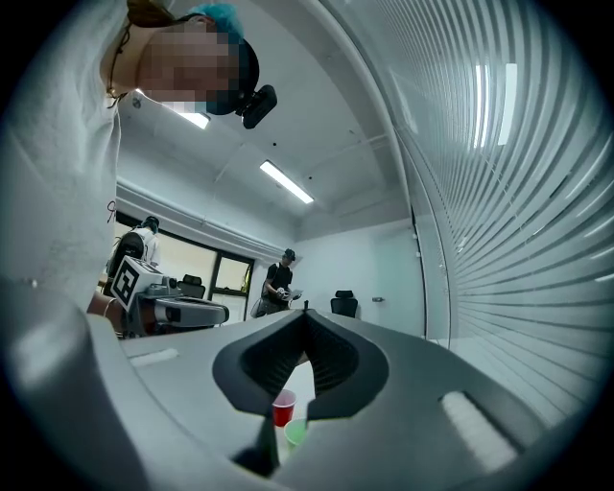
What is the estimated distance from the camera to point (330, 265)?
3274 millimetres

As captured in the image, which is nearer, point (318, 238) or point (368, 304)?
point (368, 304)

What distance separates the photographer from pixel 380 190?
3.02 m

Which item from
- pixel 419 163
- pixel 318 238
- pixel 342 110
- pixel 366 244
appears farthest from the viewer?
pixel 318 238

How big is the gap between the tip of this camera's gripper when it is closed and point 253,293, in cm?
364.4

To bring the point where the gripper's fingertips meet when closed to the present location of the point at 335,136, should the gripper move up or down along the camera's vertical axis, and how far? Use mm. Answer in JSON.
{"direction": "up", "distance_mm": 1772}

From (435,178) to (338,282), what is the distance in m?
2.77

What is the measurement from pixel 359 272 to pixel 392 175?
2.18 meters

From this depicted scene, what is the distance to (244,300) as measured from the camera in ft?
10.62

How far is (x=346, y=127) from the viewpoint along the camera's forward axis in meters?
1.86

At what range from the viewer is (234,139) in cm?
203.3

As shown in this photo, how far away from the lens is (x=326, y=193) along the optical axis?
3423 mm

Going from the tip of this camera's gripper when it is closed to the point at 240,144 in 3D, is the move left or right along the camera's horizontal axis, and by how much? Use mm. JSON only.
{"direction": "left", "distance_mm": 1167}

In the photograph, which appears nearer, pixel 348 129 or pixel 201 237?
pixel 348 129

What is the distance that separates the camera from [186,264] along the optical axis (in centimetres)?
243.4

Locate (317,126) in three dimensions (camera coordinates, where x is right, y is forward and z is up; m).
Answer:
(0.147, 1.901, 1.793)

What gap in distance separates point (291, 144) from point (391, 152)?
71.59 inches

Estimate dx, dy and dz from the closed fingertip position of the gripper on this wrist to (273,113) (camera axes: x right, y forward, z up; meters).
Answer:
(-0.493, 1.615, 1.963)

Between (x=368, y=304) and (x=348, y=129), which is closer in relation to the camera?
(x=348, y=129)

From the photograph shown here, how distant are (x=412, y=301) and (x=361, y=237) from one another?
5.182 feet

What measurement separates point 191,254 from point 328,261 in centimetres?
299.6

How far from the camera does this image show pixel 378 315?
2287 mm

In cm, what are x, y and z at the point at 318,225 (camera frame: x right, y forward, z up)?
(28.3, 390.8, 43.9)

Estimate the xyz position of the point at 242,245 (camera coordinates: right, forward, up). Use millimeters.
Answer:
(-1424, 3017, -86)

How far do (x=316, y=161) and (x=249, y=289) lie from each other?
126.12 inches

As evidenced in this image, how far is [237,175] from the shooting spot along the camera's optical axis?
9.389ft

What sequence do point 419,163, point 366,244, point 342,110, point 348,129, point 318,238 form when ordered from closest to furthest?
point 419,163 < point 342,110 < point 348,129 < point 366,244 < point 318,238
